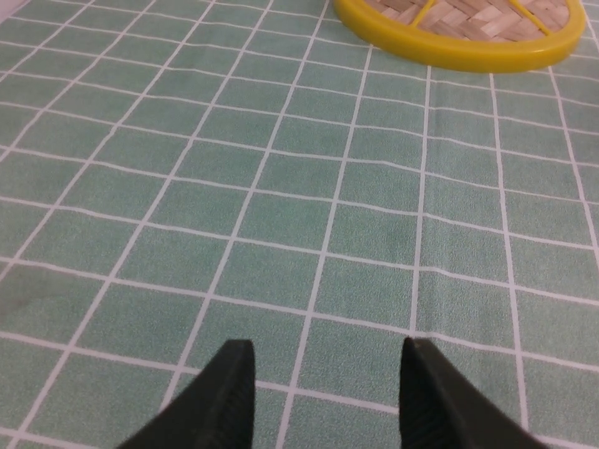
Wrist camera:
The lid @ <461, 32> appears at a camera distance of 0.449 m.
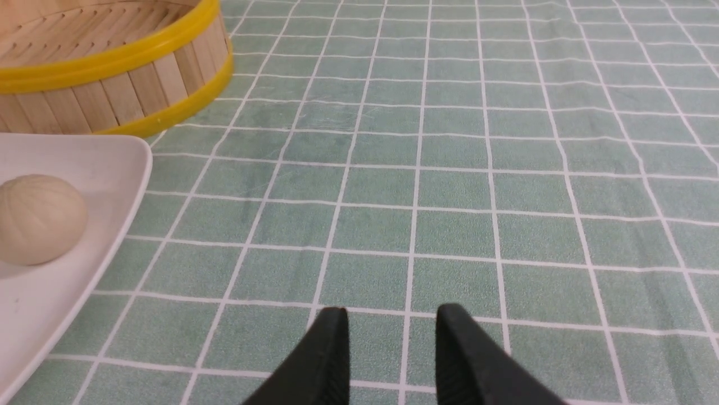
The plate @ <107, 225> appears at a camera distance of 0.301 m.
